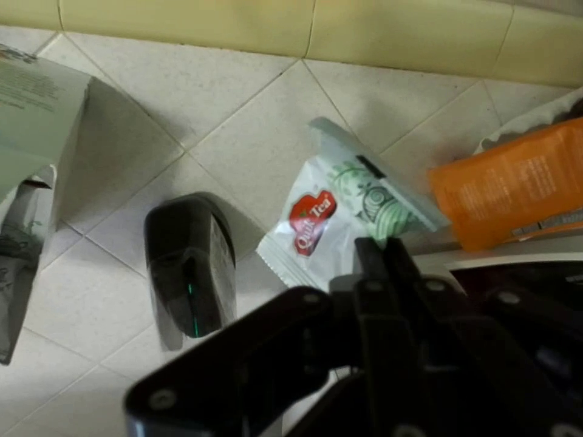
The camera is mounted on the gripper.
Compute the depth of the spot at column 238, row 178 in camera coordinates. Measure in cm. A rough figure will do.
The spot at column 238, row 178 sits about 36 centimeters away.
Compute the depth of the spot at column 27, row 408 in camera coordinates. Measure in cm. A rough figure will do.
The spot at column 27, row 408 sits about 45 centimeters away.
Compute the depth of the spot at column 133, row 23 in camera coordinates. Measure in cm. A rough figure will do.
The spot at column 133, row 23 sits about 28 centimeters away.
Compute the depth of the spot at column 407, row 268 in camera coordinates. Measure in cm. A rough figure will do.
The spot at column 407, row 268 sits about 14 centimeters away.
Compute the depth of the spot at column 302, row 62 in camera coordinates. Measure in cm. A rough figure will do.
The spot at column 302, row 62 sits about 32 centimeters away.
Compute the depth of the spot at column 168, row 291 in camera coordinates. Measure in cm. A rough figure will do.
The spot at column 168, row 291 sits about 28 centimeters away.
